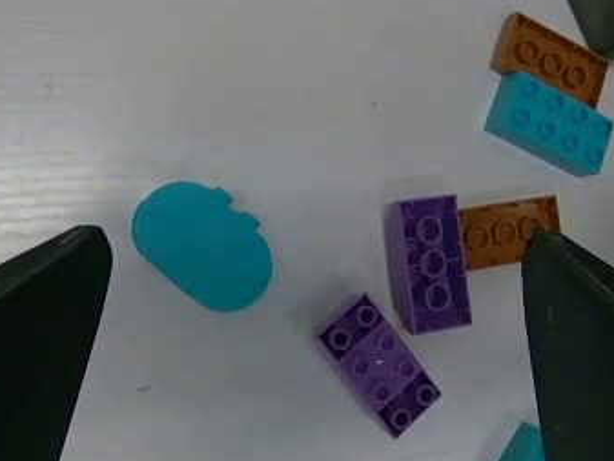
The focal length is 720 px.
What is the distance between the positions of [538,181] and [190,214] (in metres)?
0.19

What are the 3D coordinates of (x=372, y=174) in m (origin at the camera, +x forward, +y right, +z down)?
(0.356, 0.033, -0.029)

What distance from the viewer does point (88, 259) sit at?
143mm

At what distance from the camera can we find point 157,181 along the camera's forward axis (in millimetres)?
326

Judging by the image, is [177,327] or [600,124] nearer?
[177,327]

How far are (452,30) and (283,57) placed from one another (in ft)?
0.31

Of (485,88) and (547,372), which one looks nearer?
(547,372)

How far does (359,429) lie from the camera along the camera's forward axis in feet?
1.16

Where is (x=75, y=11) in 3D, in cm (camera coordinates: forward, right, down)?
(31.6, -10.4, -9.8)

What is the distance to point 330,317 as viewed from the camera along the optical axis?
349mm

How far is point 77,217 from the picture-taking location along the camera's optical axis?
31.6 centimetres

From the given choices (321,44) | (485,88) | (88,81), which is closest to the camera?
(88,81)

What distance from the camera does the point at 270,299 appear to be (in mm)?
341

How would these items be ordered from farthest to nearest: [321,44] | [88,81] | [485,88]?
1. [485,88]
2. [321,44]
3. [88,81]

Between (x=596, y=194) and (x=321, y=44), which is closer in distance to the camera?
(x=321, y=44)

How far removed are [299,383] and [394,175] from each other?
11.1 cm

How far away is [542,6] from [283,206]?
18.6cm

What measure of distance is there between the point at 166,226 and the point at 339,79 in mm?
118

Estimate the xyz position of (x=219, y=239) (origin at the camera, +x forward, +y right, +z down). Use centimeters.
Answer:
(30.3, -3.6, 0.3)

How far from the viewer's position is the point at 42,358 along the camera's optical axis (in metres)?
0.12

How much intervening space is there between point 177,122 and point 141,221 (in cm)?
5.8

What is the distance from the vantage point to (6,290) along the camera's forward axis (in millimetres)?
111

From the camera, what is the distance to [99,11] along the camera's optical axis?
0.32m
